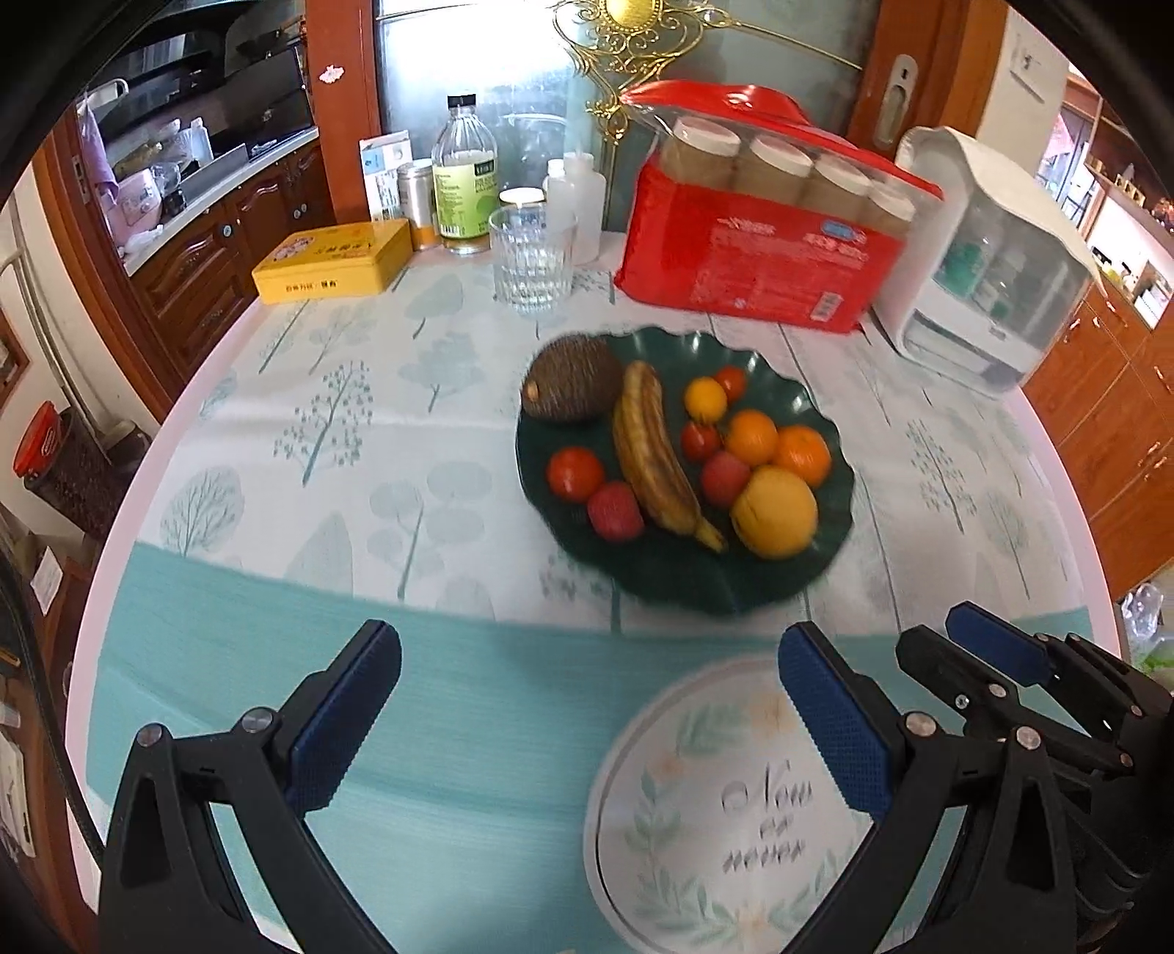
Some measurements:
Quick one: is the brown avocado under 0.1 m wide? yes
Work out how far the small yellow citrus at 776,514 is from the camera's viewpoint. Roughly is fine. approximately 0.24 m
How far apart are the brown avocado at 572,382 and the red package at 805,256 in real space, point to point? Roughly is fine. approximately 0.28 m
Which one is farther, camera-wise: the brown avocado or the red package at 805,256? the red package
